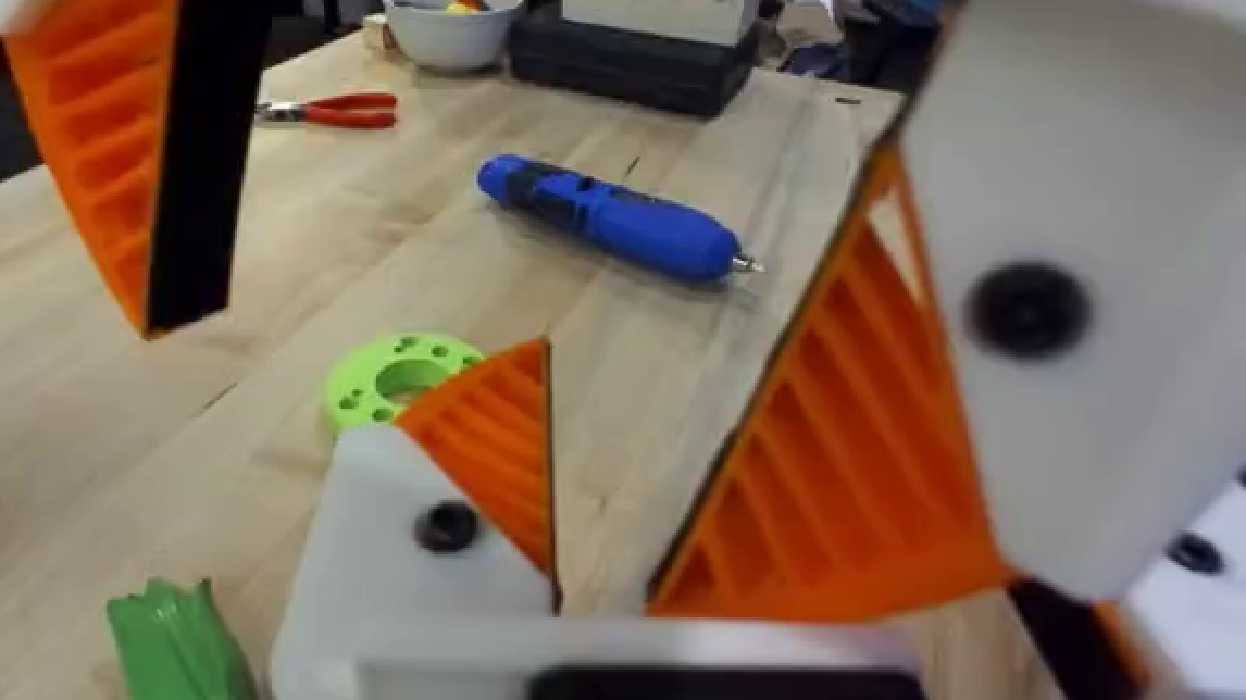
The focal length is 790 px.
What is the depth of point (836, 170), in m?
0.705
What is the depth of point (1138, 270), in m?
0.082
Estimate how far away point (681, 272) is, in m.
0.525
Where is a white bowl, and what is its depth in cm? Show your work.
Position in the image: (453, 20)
Endpoints: (388, 23), (512, 23)
Apparent span = 512 - 388 = 124 px
Real span ≈ 12.9 cm
Distance = focal length × real span / apparent span = 790 × 12.9 / 124 = 82.2 cm
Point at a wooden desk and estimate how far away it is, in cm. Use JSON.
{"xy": [51, 311], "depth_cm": 47.7}
